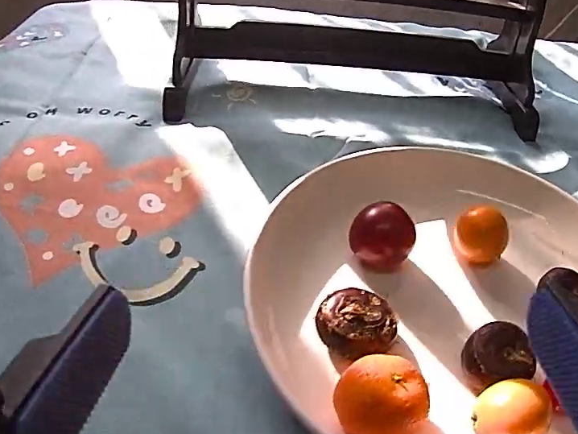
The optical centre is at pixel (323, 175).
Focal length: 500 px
Using a camera-centered coordinate system with x right, y up, z backward, where is the red plum, in cm?

3.2, -5.1, -28.6

